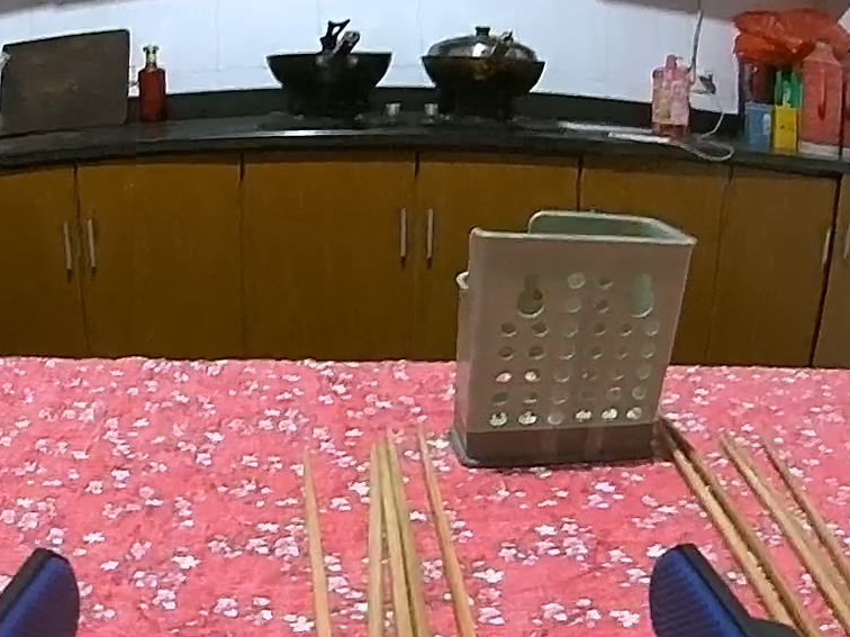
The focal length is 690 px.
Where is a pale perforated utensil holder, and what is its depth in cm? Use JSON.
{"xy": [567, 308], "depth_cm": 37.2}
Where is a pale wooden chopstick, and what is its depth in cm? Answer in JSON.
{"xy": [379, 449], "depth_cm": 41.8}
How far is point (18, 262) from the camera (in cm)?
144.9
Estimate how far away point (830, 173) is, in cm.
149.9
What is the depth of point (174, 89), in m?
1.86
